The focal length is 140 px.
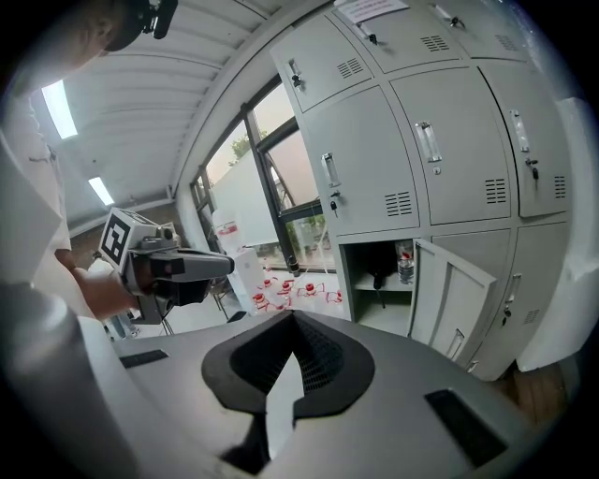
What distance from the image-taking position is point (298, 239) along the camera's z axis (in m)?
1.79

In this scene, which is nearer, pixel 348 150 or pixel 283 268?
pixel 348 150

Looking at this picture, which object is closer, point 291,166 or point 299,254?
point 291,166

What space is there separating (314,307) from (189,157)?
11.287ft

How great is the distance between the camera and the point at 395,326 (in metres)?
0.51

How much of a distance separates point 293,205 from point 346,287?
1242 millimetres

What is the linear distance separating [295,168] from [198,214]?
351.0 centimetres

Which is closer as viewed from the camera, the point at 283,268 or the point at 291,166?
the point at 291,166

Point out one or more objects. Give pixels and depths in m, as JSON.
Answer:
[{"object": "umbrella", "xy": [376, 267], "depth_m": 0.593}, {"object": "open locker", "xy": [385, 313], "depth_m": 0.599}]

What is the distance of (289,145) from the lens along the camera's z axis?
1.36 meters

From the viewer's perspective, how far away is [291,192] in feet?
5.15

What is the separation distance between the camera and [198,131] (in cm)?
162.6

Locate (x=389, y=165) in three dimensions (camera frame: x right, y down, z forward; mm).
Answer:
(253, -207, 327)

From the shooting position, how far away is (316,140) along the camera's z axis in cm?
41.9

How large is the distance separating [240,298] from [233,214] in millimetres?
969

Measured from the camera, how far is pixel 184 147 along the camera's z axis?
6.504 ft

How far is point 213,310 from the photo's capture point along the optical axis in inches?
81.00

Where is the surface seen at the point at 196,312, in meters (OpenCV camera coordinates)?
(-1.883, 1.353, 2.082)
